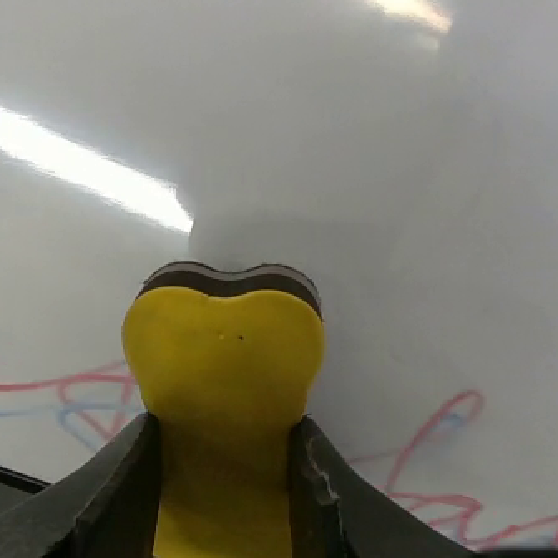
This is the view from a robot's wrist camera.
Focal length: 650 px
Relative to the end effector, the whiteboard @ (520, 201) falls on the right.
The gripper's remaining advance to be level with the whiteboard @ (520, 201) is six centimetres.
